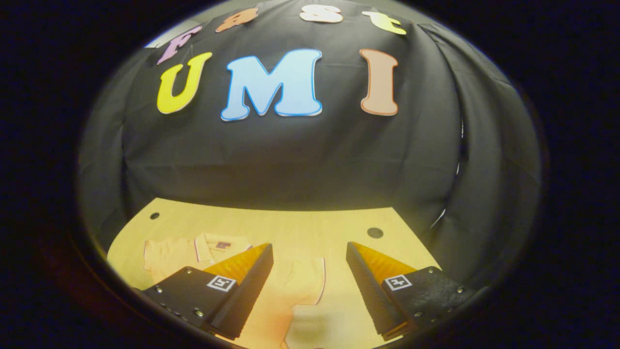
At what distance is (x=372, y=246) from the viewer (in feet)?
1.26

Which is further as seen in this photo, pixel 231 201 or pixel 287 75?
pixel 231 201

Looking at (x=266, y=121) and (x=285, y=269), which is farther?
(x=266, y=121)

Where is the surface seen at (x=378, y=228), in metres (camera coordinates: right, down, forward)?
(0.225, 0.189, 0.460)

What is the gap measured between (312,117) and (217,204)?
600 mm

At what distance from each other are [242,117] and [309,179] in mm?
379

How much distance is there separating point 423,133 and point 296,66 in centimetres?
58.0

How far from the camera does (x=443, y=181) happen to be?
51.3 cm

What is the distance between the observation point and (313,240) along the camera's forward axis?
420 millimetres

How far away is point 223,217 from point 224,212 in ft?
0.12

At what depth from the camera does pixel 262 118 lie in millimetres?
517

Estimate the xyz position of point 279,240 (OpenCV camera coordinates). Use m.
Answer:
(-0.092, 0.206, 0.414)

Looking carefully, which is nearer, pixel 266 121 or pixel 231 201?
pixel 266 121

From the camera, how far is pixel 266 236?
0.43 metres

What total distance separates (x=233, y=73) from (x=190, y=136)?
362 millimetres

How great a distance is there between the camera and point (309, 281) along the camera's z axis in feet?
0.92

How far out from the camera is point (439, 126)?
45.4 centimetres

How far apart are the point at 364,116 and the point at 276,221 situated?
529 mm

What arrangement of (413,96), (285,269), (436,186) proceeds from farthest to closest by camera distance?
(436,186) → (413,96) → (285,269)

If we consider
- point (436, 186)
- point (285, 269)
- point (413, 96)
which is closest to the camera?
point (285, 269)

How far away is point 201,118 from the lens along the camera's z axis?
1.638 feet

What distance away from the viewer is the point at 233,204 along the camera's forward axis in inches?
24.99

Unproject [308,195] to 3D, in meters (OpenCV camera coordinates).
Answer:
(-0.008, 0.077, 0.627)
